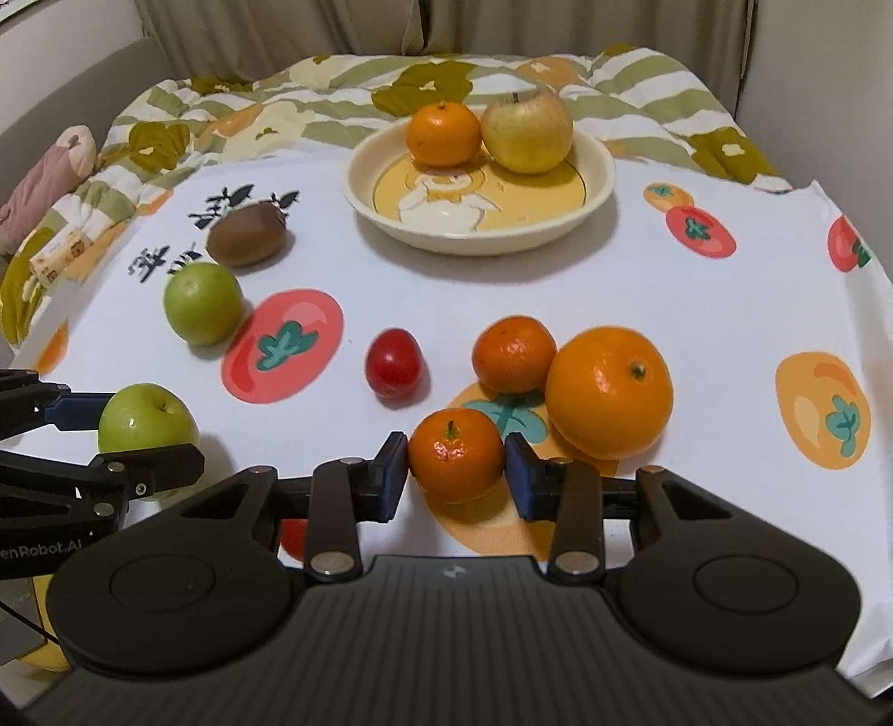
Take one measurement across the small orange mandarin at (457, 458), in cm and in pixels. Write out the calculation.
Actual size ≈ 3.2 cm
Edges: (448, 408), (465, 502)
Apparent size = √((465 - 448)² + (502 - 408)²) = 96 px
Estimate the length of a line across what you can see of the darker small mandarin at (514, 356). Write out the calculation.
Actual size ≈ 3.7 cm
Edges: (513, 315), (515, 395)
Apparent size = √((515 - 513)² + (395 - 315)²) = 80 px
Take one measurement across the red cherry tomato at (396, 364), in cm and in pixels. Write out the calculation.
Actual size ≈ 2.9 cm
Edges: (365, 375), (422, 356)
Apparent size = √((422 - 365)² + (375 - 356)²) = 60 px
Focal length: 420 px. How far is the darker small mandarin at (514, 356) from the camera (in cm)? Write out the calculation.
Depth = focal length · actual size / apparent size = 420 · 3.7 / 80 = 19.4 cm
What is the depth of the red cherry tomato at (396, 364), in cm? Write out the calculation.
Depth = focal length · actual size / apparent size = 420 · 2.9 / 60 = 20.3 cm
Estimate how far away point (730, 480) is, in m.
0.160
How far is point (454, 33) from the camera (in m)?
1.030
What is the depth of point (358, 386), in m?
0.211
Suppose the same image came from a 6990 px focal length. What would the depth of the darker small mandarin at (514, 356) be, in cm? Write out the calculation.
Depth = focal length · actual size / apparent size = 6990 · 3.7 / 80 = 323.3 cm
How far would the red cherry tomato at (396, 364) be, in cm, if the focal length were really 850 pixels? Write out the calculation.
Depth = focal length · actual size / apparent size = 850 · 2.9 / 60 = 41.1 cm
